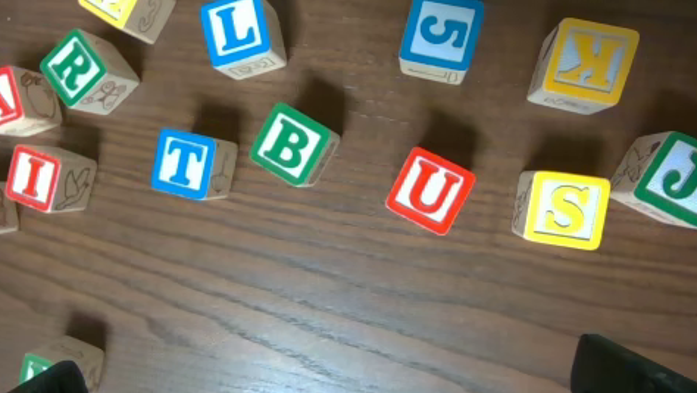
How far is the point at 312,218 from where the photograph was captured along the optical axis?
25.0 centimetres

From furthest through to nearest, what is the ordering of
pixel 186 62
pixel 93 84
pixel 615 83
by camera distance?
pixel 186 62, pixel 93 84, pixel 615 83

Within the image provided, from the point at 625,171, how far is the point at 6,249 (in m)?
0.341

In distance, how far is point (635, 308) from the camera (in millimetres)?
230

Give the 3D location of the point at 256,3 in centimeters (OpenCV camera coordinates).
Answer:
(-4.2, -8.8, 21.9)

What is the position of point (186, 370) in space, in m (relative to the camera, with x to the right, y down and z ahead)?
(-0.093, 0.100, 0.263)

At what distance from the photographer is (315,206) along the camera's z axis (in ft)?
0.818

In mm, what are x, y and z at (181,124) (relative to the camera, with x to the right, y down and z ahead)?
(-92, -40, 258)

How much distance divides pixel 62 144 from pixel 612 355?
289 millimetres

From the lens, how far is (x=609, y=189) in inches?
7.92

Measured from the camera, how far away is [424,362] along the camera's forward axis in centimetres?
24.4

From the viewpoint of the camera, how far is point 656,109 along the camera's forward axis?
22.6 cm

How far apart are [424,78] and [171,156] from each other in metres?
0.129

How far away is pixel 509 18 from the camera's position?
23.3 centimetres

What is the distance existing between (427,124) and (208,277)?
14.3 centimetres

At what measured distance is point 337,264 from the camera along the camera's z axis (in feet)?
0.816

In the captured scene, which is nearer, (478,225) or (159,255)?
(478,225)

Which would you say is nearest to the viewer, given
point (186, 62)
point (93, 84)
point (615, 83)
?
point (615, 83)

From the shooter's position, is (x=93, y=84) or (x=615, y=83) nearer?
(x=615, y=83)

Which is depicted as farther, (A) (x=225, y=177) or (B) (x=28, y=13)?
(B) (x=28, y=13)

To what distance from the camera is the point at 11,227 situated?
0.269 meters

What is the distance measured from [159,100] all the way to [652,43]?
24.3cm

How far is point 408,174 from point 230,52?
10.0 centimetres
